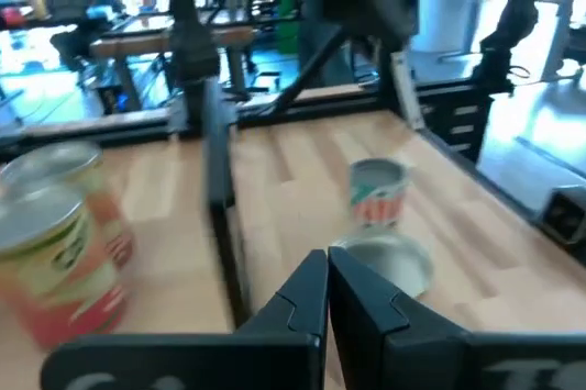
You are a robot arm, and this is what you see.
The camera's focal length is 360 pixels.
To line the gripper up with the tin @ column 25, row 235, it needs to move 15.8 cm to the left.
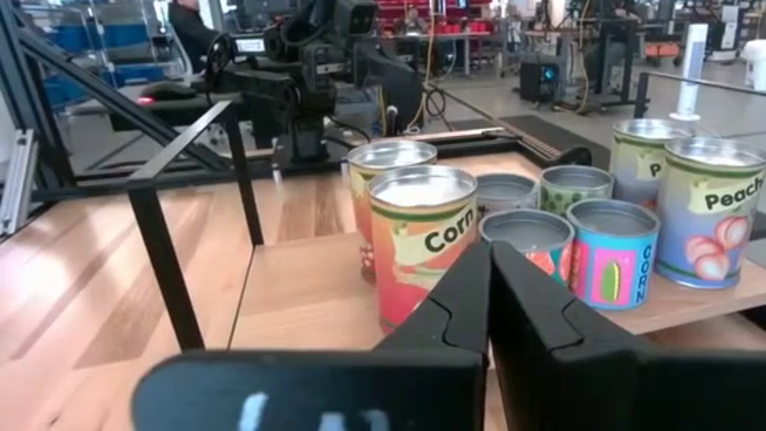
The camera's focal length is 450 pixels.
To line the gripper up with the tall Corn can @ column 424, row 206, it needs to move 2.1 cm to the left.
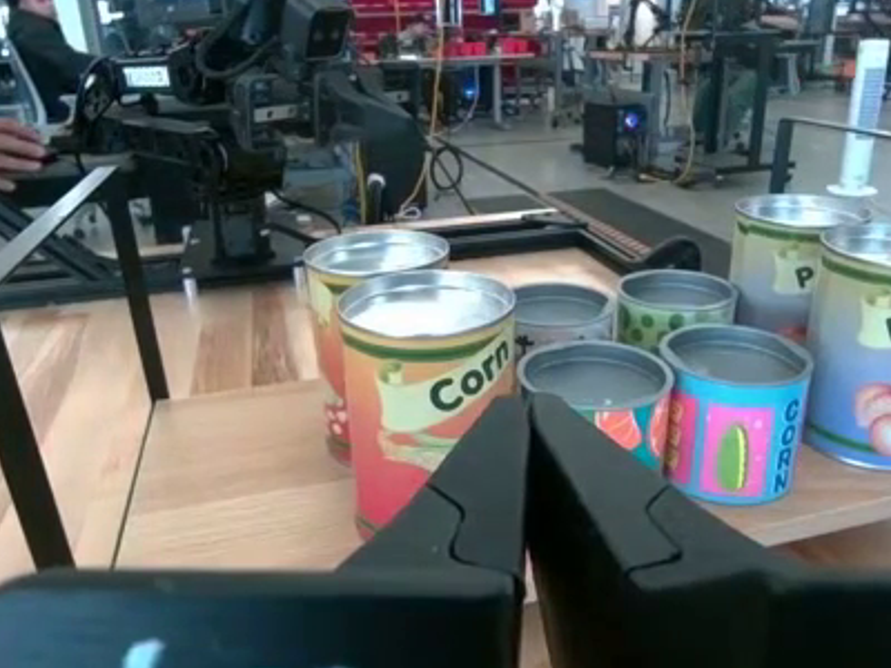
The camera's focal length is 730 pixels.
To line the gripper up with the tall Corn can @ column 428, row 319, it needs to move 2.0 cm to the left.
